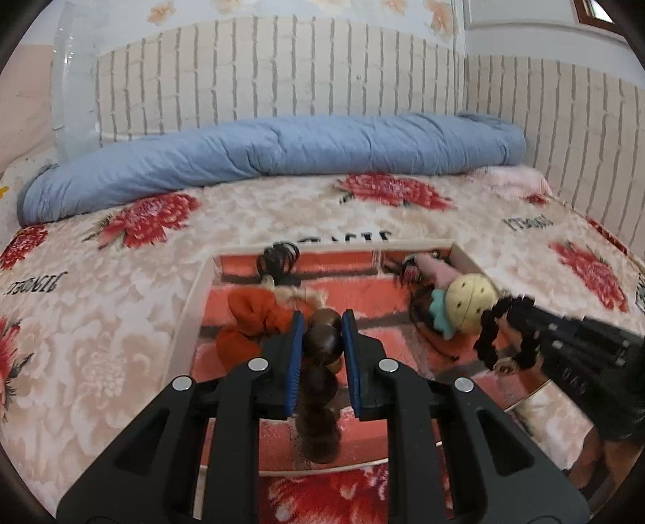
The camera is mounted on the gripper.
Question: Which object has the greater depth, the surface at x=315, y=260 or the surface at x=386, y=229?
Answer: The surface at x=386, y=229.

Question: Is the distance from the camera to the surface at x=373, y=428 smaller than the distance from the camera to the surface at x=474, y=185?
Answer: Yes.

Question: Estimate the distance between the camera and the surface at x=257, y=127. No need to be exact.
Answer: 63 centimeters.

Question: Tell me the distance from the viewpoint to the surface at x=437, y=105. No need to be exact.
Answer: 103 centimeters.

Question: Work out how far the surface at x=263, y=198 is from the camera's viewpoint. No need to be exact.
Answer: 50 centimeters.

Question: Checking: how far is the surface at x=373, y=428 from the surface at x=437, y=105? No need to be exact.
Answer: 140 centimeters.

